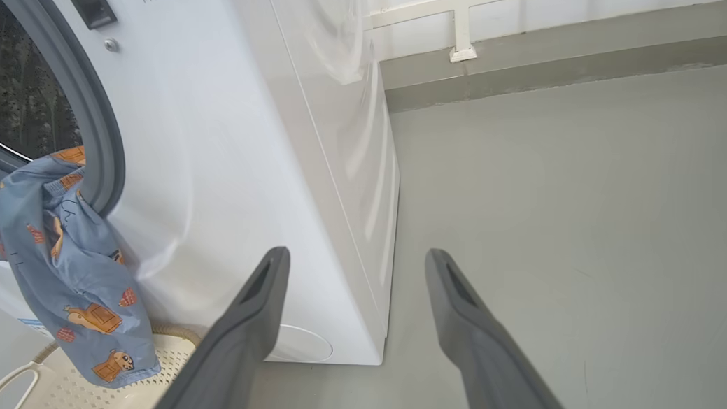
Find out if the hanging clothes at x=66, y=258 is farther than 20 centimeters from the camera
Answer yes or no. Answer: yes
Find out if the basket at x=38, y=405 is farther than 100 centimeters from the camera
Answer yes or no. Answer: no
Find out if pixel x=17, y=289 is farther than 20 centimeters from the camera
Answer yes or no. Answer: yes
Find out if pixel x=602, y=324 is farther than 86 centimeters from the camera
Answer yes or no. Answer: no
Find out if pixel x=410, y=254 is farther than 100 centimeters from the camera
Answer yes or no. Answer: no
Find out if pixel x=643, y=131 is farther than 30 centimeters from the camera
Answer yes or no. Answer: yes
